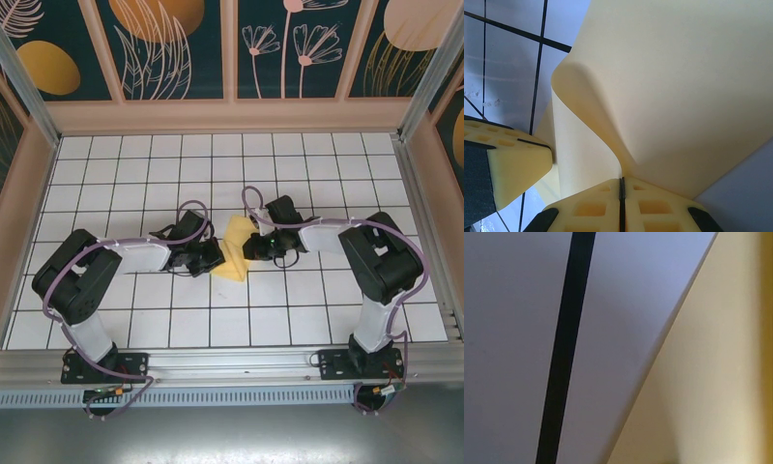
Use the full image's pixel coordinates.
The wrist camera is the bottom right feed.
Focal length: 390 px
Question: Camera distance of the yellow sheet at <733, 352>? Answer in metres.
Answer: 0.088 metres.

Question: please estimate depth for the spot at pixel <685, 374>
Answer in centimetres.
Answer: Estimated at 8.4 centimetres.

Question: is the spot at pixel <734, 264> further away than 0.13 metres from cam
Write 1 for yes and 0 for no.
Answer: 0

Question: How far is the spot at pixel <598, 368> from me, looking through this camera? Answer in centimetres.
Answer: It's 7.4 centimetres away.

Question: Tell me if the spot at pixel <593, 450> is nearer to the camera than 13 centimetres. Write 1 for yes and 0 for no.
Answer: 1

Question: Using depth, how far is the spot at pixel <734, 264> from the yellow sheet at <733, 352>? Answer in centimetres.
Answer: approx 2.0 centimetres

